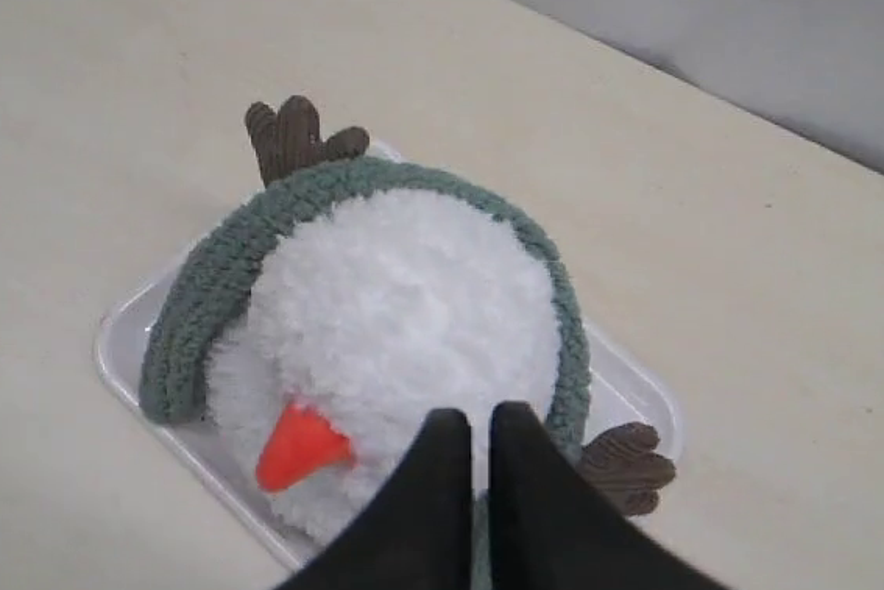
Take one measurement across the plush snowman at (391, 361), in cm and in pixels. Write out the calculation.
Physical size ≈ 15.6 cm
Edges: (187, 259), (579, 455)
Apparent size = √((579 − 187)² + (455 − 259)²) = 438 px
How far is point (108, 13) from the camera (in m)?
0.464
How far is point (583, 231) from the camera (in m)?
0.458
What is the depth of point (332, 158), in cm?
28.8
